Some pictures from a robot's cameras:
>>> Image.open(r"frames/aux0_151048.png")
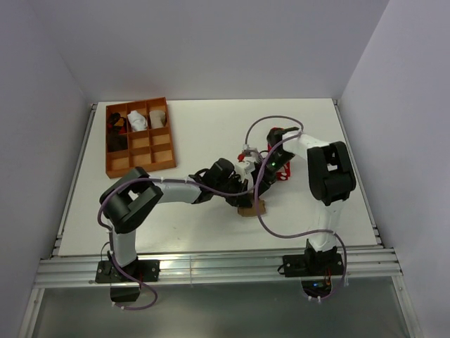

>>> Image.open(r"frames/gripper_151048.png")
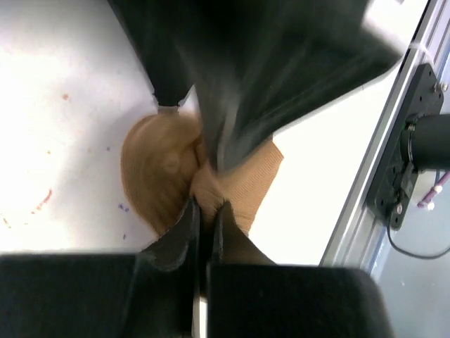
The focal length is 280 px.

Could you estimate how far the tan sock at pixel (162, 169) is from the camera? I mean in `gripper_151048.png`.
0.147 m.

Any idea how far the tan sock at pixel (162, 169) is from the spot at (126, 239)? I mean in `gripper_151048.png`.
0.044 m.

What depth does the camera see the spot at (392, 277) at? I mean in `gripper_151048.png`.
0.323 m.

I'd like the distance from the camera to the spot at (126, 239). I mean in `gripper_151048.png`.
0.152 m.

